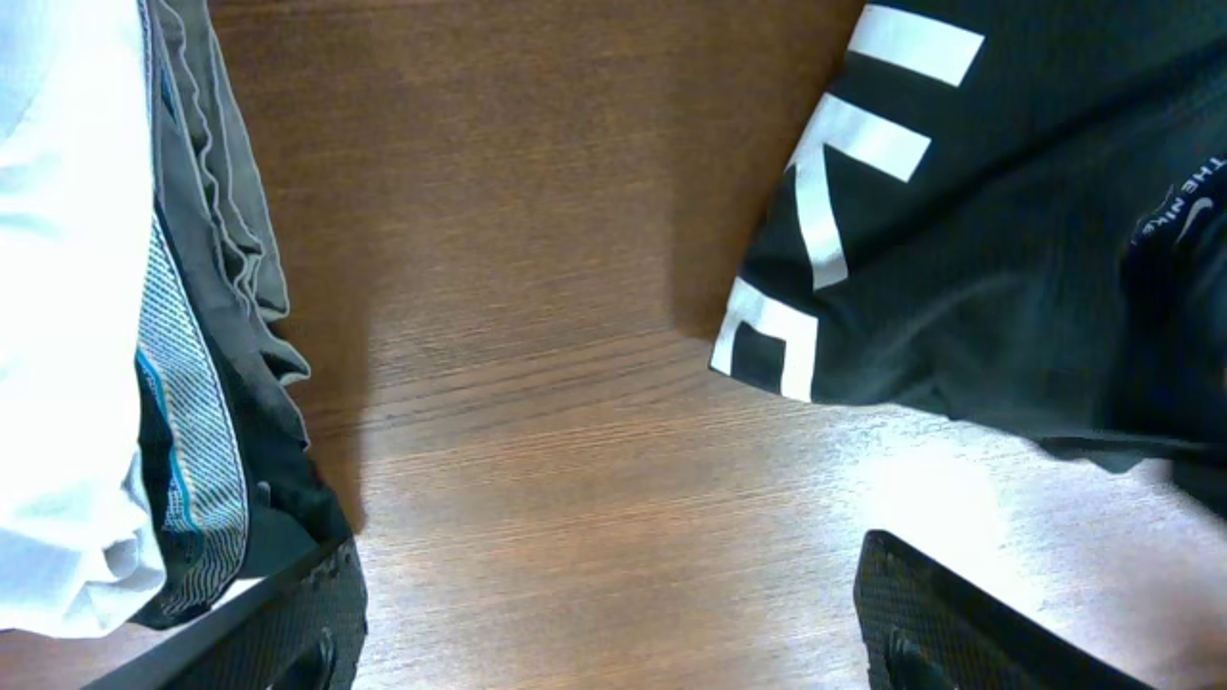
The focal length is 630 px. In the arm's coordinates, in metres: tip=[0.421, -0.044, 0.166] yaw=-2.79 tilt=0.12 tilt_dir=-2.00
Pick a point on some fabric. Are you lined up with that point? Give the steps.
Fabric: at (1017, 123)
Spot straight below the gripper: (580, 274)
Gap right in the picture ≈ 0.163 m
Gap up in the picture ≈ 0.062 m
Picture right, in the arm's axes = (cos(yaw), sin(yaw)) = (cos(-2.79), sin(-2.79)) = (-0.939, -0.344)
Picture up, in the arm's axes = (-sin(yaw), cos(yaw)) = (0.344, -0.939)
Move = gap right × picture right + gap up × picture up = 0.163 × (-0.939, -0.344) + 0.062 × (0.344, -0.939) = (-0.132, -0.114) m
Target = tip + move = (0.421, -0.044) + (-0.132, -0.114) = (0.289, -0.158) m
Distance to move = √((-0.132)² + (-0.114)²) = 0.174 m
Lined up (within 0.02 m)? 0.174 ≥ 0.02, so no
